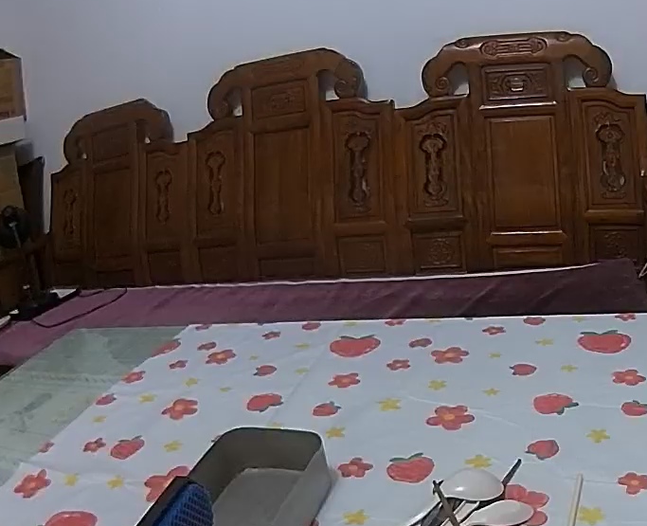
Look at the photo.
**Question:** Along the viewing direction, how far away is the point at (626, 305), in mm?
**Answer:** 1135

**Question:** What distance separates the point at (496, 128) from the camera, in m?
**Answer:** 1.522

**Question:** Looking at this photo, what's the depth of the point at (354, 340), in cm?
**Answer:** 93.9

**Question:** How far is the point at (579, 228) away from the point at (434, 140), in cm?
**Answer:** 46.9

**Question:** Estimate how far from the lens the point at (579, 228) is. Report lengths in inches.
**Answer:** 56.6

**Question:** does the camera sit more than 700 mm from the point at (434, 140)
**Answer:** yep

